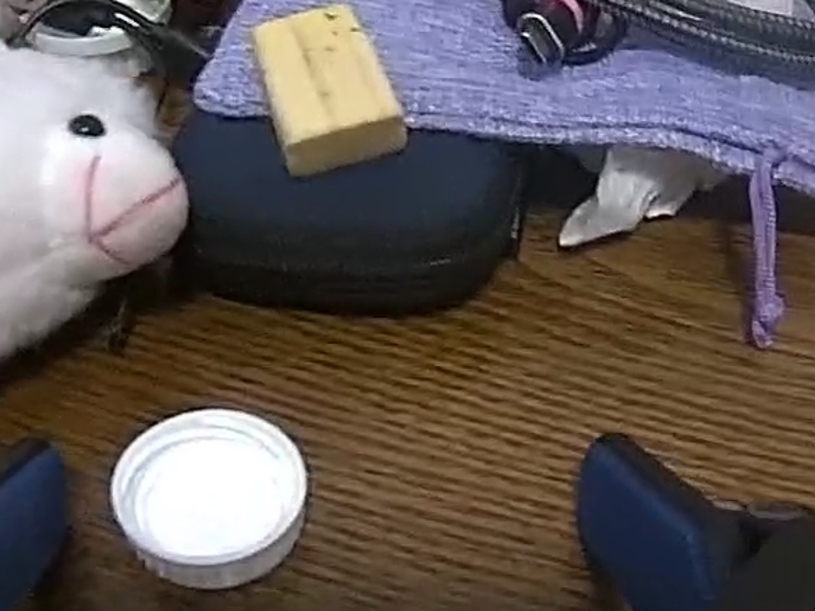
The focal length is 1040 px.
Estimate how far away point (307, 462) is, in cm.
17.3
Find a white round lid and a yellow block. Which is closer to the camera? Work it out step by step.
White round lid: at (211, 493), depth ~ 15.6 cm
Yellow block: at (335, 109), depth ~ 18.4 cm
Comparison: 15.6 < 18.4
Closer to the camera: white round lid
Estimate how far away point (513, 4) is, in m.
0.237
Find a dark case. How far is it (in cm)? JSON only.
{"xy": [411, 228], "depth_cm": 18.5}
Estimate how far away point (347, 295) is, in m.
0.193
